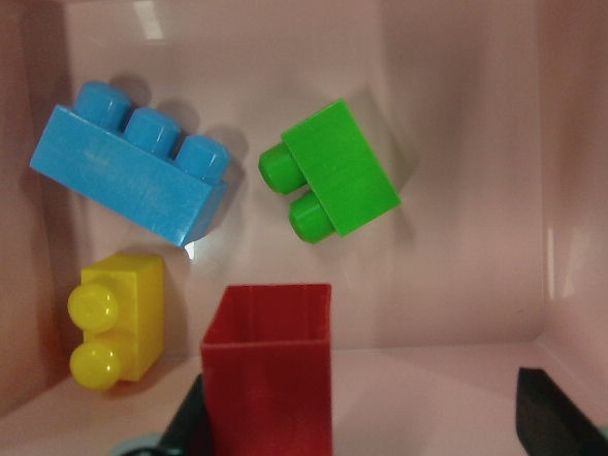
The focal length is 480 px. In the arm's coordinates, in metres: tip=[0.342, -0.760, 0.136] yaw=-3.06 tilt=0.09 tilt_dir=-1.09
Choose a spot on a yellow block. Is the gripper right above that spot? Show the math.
Yellow block: pixel (116, 305)
Going straight down, the gripper lands at: (360, 296)
Gap right in the picture ~ -0.125 m
Gap up in the picture ~ 0.008 m
Picture right, in the arm's axes = (cos(yaw), sin(yaw)) = (cos(-3.06), sin(-3.06)) = (-0.997, -0.082)
Picture up, in the arm's axes = (-sin(yaw), cos(yaw)) = (0.082, -0.997)
Move = gap right * picture right + gap up * picture up = -0.125 * (-0.997, -0.082) + 0.008 * (0.082, -0.997) = (0.125, 0.002) m
New position = tip + move = (0.342, -0.760) + (0.125, 0.002) = (0.467, -0.758) m
Length of the move = sqrt(0.125**2 + 0.002**2) = 0.125 m
Lined up (within 0.02 m)? 0.125 >= 0.02, so no
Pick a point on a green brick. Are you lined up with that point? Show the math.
Green brick: pixel (324, 152)
Going straight down, the gripper lands at: (360, 296)
Gap right in the picture ~ -0.017 m
Gap up in the picture ~ 0.085 m
Picture right, in the arm's axes = (cos(yaw), sin(yaw)) = (cos(-3.06), sin(-3.06)) = (-0.997, -0.082)
Picture up, in the arm's axes = (-sin(yaw), cos(yaw)) = (0.082, -0.997)
Move = gap right * picture right + gap up * picture up = -0.017 * (-0.997, -0.082) + 0.085 * (0.082, -0.997) = (0.024, -0.083) m
New position = tip + move = (0.342, -0.760) + (0.024, -0.083) = (0.366, -0.843) m
Length of the move = sqrt(0.024**2 + (-0.083)**2) = 0.086 m
Lined up (within 0.02 m)? 0.086 >= 0.02, so no
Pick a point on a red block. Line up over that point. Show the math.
Red block: pixel (253, 414)
Going straight down, the gripper lands at: (360, 296)
Gap right in the picture ~ -0.031 m
Gap up in the picture ~ 0.007 m, ignoring height (the point only appears below the landing spot because of the viewpoint)
Picture right, in the arm's axes = (cos(yaw), sin(yaw)) = (cos(-3.06), sin(-3.06)) = (-0.997, -0.082)
Picture up, in the arm's axes = (-sin(yaw), cos(yaw)) = (0.082, -0.997)
Move = gap right * picture right + gap up * picture up = -0.031 * (-0.997, -0.082) + 0.007 * (0.082, -0.997) = (0.031, -0.004) m
New position = tip + move = (0.342, -0.760) + (0.031, -0.004) = (0.373, -0.764) m
Length of the move = sqrt(0.031**2 + (-0.004)**2) = 0.031 m
Lined up before the move (within 0.02 m)? 0.031 >= 0.02, so no
